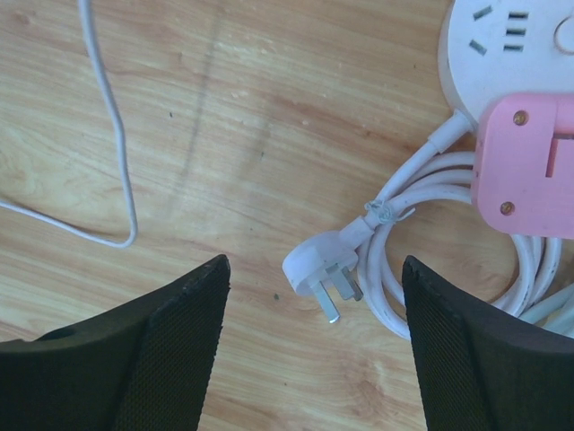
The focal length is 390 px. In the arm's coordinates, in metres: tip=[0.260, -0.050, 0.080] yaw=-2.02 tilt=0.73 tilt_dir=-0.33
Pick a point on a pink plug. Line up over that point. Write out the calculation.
Pink plug: at (571, 167)
Where the gripper would land: (325, 244)
Offset right in the picture ≈ 0.098 m
Offset up in the picture ≈ 0.037 m
Picture right, in the arm's axes = (cos(yaw), sin(yaw)) = (cos(-2.02), sin(-2.02)) = (-0.434, -0.901)
Picture up, in the arm's axes = (-sin(yaw), cos(yaw)) = (0.901, -0.434)
Move = offset right × picture right + offset up × picture up = 0.098 × (-0.434, -0.901) + 0.037 × (0.901, -0.434) = (-0.009, -0.104) m
New position = tip + move = (0.260, -0.050) + (-0.009, -0.104) = (0.251, -0.154) m
Length of the move = √((-0.009)² + (-0.104)²) = 0.104 m
Already lined up (within 0.02 m)? 0.104 ≥ 0.02, so no
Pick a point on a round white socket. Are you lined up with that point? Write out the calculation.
Round white socket: at (572, 36)
Where the gripper would land: (325, 244)
Offset right in the picture ≈ 0.101 m
Offset up in the picture ≈ 0.090 m
Picture right, in the arm's axes = (cos(yaw), sin(yaw)) = (cos(-2.02), sin(-2.02)) = (-0.434, -0.901)
Picture up, in the arm's axes = (-sin(yaw), cos(yaw)) = (0.901, -0.434)
Move = offset right × picture right + offset up × picture up = 0.101 × (-0.434, -0.901) + 0.090 × (0.901, -0.434) = (0.037, -0.130) m
New position = tip + move = (0.260, -0.050) + (0.037, -0.130) = (0.297, -0.180) m
Length of the move = √(0.037² + (-0.130)²) = 0.135 m
Lined up (within 0.02 m)? 0.135 ≥ 0.02, so no
